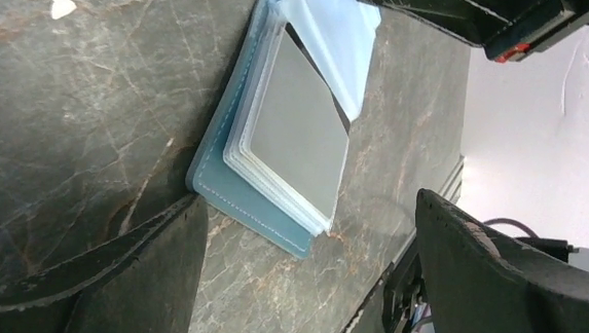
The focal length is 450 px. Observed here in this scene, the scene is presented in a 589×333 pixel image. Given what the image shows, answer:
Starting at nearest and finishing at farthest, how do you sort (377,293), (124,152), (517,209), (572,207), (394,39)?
(124,152)
(394,39)
(377,293)
(572,207)
(517,209)

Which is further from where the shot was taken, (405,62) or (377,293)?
(377,293)

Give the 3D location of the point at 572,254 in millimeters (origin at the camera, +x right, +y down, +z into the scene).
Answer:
(254, 80, 396)

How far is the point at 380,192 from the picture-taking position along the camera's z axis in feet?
1.129

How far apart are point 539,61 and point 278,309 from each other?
588 millimetres

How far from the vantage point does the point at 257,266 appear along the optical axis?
0.648ft

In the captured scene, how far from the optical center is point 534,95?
642mm

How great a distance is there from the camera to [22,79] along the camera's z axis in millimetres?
98

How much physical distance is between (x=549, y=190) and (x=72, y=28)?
2.389 feet

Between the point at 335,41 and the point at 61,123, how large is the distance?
0.433 feet

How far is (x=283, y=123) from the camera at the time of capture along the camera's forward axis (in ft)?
0.553

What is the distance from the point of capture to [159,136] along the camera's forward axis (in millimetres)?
135

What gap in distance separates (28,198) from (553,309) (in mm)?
107

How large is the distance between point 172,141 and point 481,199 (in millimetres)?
694

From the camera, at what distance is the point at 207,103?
5.95 inches

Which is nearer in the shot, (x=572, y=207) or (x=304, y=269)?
(x=304, y=269)

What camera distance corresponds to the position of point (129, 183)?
0.128 metres

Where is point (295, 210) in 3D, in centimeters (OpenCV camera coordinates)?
(0.1, 1.8, 18.7)

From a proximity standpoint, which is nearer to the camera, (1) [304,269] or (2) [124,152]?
(2) [124,152]

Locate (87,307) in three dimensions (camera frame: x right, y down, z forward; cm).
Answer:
(-3.2, 2.2, 7.2)

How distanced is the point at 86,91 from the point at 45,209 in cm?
3.0

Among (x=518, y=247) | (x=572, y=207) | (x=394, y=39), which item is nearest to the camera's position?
(x=518, y=247)

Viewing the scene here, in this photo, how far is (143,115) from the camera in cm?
12.8
